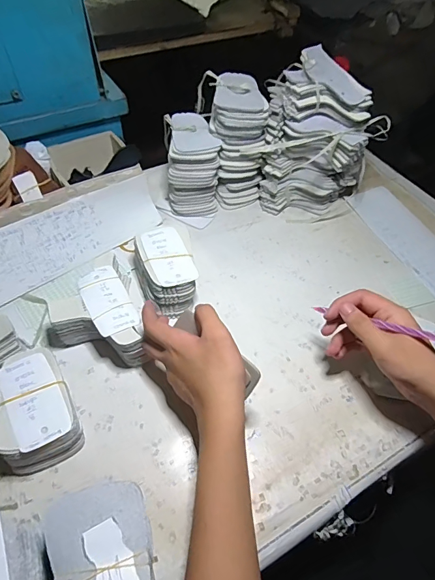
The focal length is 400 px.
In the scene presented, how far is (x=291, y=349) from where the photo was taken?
51.7cm

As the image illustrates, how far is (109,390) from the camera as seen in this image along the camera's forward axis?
1.571 ft

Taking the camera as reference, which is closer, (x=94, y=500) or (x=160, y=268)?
(x=94, y=500)

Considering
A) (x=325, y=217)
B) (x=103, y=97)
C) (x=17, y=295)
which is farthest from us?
(x=325, y=217)

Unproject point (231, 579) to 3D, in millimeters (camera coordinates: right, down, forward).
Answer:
(11, 229, 309)

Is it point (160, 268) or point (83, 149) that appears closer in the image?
point (160, 268)

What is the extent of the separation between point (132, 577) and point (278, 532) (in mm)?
165

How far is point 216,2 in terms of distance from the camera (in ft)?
2.70

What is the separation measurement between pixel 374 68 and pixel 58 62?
1485mm

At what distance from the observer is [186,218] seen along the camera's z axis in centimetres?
67.6

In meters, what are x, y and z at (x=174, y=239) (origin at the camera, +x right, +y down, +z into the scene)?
(-0.059, -0.069, 0.549)

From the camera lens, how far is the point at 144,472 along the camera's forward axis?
0.42 meters

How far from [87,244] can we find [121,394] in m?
0.24

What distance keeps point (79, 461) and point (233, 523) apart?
18.8 cm

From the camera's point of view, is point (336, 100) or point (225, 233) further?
point (225, 233)

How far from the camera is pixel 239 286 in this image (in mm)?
585

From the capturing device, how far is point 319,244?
2.098ft

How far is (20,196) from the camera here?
0.56 m

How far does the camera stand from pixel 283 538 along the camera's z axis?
0.38m

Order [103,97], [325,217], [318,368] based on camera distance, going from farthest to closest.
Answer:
[325,217]
[103,97]
[318,368]

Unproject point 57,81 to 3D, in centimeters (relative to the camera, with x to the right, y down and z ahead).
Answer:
(-22.5, -29.4, 57.2)

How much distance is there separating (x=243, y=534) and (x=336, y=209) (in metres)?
0.54

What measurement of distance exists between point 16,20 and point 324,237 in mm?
512
